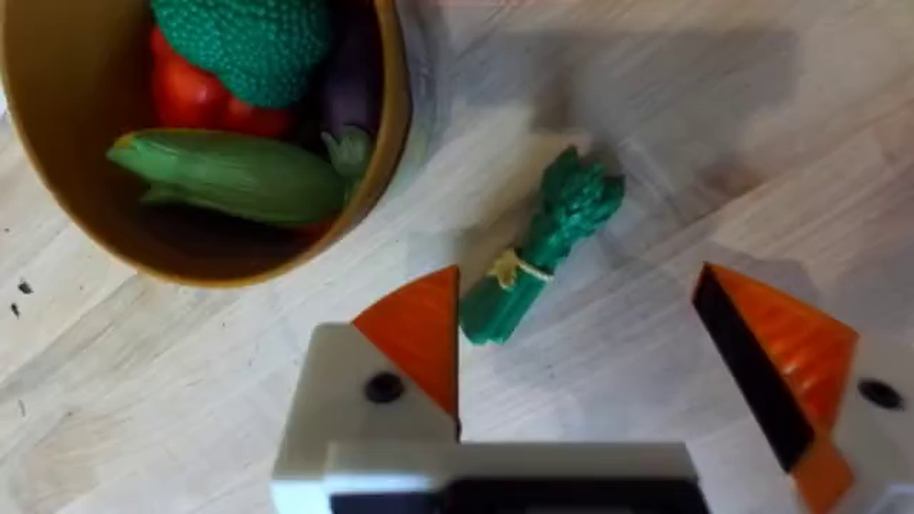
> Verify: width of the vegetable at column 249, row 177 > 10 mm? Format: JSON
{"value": true}
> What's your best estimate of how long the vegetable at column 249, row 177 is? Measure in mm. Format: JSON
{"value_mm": 87}
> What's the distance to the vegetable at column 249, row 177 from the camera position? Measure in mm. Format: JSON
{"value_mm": 191}
